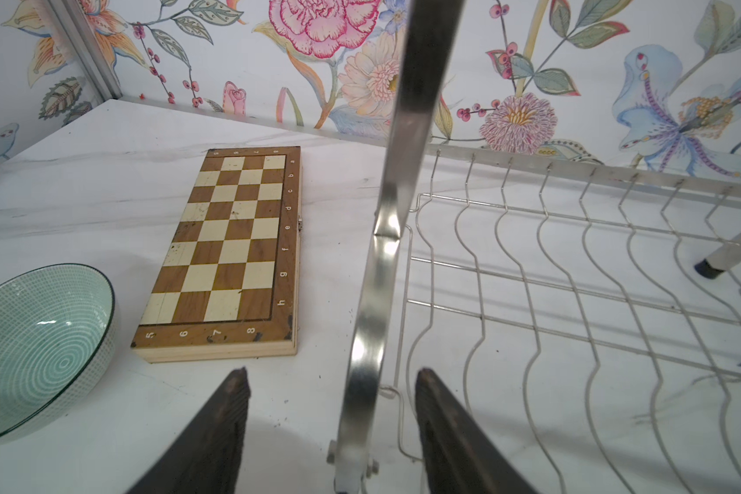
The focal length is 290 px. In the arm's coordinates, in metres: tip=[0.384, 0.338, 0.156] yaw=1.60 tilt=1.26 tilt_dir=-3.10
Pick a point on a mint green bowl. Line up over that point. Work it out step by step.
Mint green bowl: at (20, 356)
Where the gripper would land: (332, 462)
Error right in the picture ≈ -0.239 m
Error up in the picture ≈ 0.060 m
Picture right, in the arm's axes = (cos(yaw), sin(yaw)) = (cos(1.60), sin(1.60)) = (-0.029, 1.000)
Picture up, in the arm's axes = (-sin(yaw), cos(yaw)) = (-1.000, -0.029)
Move = error right × picture right + error up × picture up = -0.239 × (-0.029, 1.000) + 0.060 × (-1.000, -0.029) = (-0.053, -0.241) m
Target = tip + move = (0.384, 0.338) + (-0.053, -0.241) = (0.331, 0.097) m
Length of the move = √((-0.053)² + (-0.241)²) = 0.247 m
Already lined up (within 0.02 m)? 0.247 ≥ 0.02, so no
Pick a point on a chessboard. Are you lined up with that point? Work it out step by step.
Chessboard: at (224, 298)
Where the gripper would land: (332, 462)
Error right in the picture ≈ -0.087 m
Error up in the picture ≈ 0.098 m
Picture right, in the arm's axes = (cos(yaw), sin(yaw)) = (cos(1.60), sin(1.60)) = (-0.029, 1.000)
Picture up, in the arm's axes = (-sin(yaw), cos(yaw)) = (-1.000, -0.029)
Move = error right × picture right + error up × picture up = -0.087 × (-0.029, 1.000) + 0.098 × (-1.000, -0.029) = (-0.095, -0.090) m
Target = tip + move = (0.384, 0.338) + (-0.095, -0.090) = (0.289, 0.248) m
Length of the move = √((-0.095)² + (-0.090)²) = 0.131 m
Lined up (within 0.02 m)? 0.131 ≥ 0.02, so no
